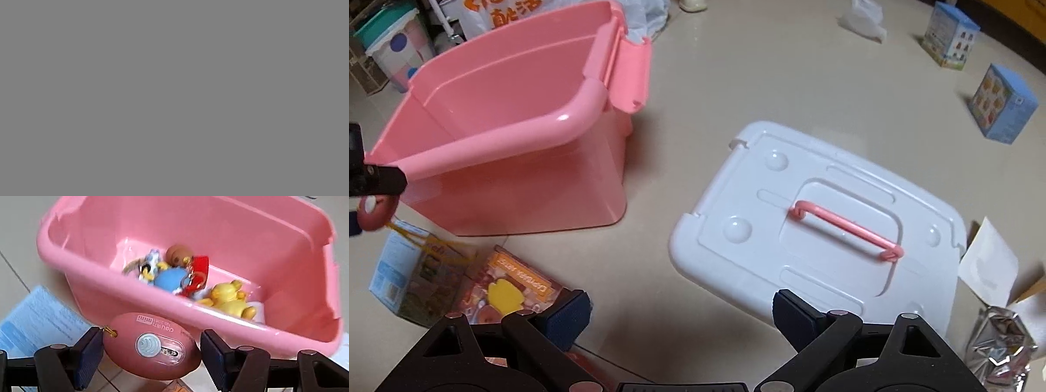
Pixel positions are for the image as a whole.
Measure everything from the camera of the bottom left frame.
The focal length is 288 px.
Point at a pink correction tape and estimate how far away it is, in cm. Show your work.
Pixel: (151, 351)
Edge pixels: (141, 376), (161, 318)
Span in pixels = √((161 - 141)² + (376 - 318)²) = 61 px
Actual span ≈ 3.2 cm
Depth = focal length · actual span / span in pixels = 288 · 3.2 / 61 = 15.1 cm
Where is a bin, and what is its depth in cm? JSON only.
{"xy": [275, 231], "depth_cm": 32.9}
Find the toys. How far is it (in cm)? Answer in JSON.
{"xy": [191, 279], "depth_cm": 34.1}
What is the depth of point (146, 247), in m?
0.42
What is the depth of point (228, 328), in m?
0.19
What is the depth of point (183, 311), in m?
0.20
